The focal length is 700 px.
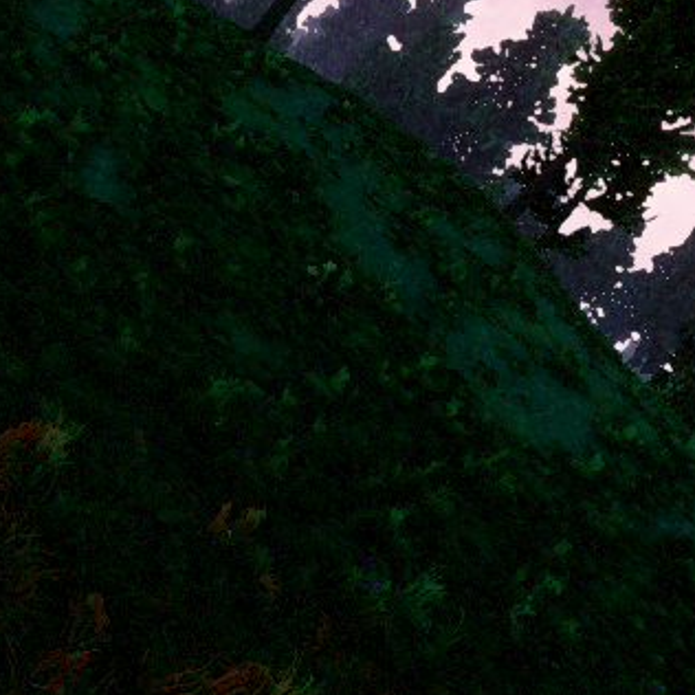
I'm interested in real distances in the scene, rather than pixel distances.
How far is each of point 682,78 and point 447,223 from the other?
9639 millimetres

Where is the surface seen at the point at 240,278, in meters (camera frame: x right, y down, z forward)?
(-1.39, -0.92, 8.93)

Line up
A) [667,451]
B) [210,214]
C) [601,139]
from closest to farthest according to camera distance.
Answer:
1. [210,214]
2. [667,451]
3. [601,139]

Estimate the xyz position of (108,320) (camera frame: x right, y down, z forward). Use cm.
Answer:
(-182, -22, 521)

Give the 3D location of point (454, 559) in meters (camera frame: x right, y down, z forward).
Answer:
(0.82, 1.64, 6.18)

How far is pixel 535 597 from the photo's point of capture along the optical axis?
604 cm

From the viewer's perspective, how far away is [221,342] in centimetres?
687

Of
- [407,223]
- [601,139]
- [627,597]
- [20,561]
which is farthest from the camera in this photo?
[601,139]

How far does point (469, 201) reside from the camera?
1607cm

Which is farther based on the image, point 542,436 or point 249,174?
point 249,174

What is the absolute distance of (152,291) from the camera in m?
6.65

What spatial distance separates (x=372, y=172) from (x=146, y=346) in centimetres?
932

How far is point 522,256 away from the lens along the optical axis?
1630 cm

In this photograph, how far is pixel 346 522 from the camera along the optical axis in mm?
5313

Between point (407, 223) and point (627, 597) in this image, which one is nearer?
point (627, 597)

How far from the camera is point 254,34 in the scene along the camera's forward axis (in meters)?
16.6

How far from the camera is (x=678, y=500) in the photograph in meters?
11.0

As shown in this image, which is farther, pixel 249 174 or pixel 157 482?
pixel 249 174

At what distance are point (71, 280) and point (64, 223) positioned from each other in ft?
6.06

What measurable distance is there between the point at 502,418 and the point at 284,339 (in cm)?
351

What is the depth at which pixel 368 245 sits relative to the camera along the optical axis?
11995 mm

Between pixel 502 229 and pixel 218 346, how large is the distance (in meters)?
11.7

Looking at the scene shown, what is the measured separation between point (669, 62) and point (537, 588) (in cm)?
1758
